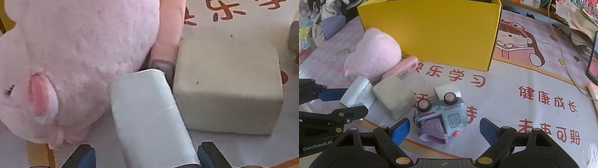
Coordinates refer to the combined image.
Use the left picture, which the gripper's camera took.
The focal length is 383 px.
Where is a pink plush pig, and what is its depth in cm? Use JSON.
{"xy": [76, 34], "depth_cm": 16.6}
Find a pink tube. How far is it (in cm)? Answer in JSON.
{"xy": [168, 28], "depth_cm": 21.4}
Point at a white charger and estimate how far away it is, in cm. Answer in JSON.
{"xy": [153, 142], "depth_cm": 14.3}
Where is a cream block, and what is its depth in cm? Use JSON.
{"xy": [226, 83], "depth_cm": 17.9}
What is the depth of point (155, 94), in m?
0.159
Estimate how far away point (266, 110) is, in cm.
17.5
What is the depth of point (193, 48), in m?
0.197
